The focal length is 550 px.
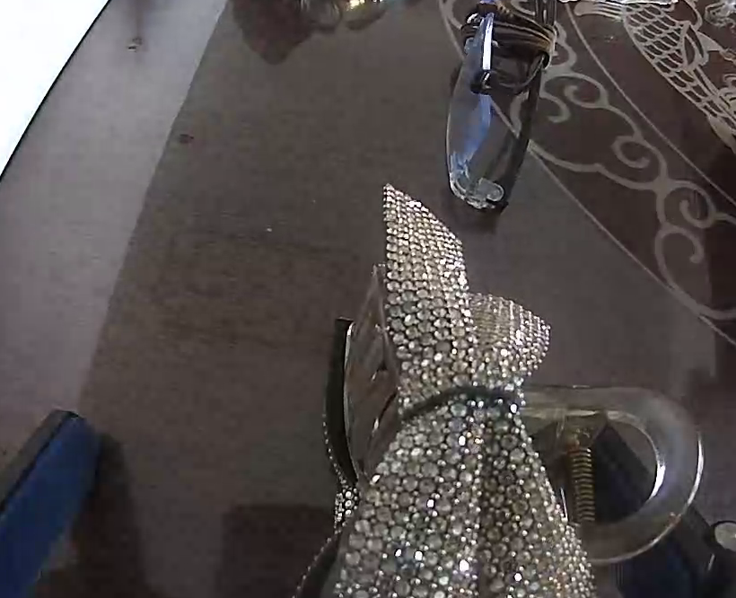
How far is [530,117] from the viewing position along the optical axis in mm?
178

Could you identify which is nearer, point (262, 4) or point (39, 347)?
point (39, 347)

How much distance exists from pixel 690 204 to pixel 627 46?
0.087m

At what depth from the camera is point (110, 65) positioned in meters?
0.184

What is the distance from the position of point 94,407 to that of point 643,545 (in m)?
0.128

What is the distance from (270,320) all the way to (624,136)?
14.1 cm

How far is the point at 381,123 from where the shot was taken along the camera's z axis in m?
0.176

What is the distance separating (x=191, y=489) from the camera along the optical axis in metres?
0.123

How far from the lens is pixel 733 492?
128 millimetres

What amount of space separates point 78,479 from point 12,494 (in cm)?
3.0

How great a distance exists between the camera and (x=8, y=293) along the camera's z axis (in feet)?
0.461

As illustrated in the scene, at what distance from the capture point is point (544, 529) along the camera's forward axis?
0.074m

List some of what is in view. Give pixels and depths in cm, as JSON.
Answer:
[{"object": "dark glossy table", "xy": [201, 212], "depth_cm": 15.7}, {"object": "rhinestone bow clip", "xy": [431, 544], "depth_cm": 6.9}]

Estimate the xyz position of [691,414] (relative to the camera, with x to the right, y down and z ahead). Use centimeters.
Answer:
(9.3, 3.4, 13.8)

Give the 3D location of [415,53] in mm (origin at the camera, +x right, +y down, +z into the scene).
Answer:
(19, -91, 194)

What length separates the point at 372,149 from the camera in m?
0.171

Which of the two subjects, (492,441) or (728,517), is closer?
(492,441)

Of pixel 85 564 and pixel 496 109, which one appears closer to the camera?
pixel 85 564
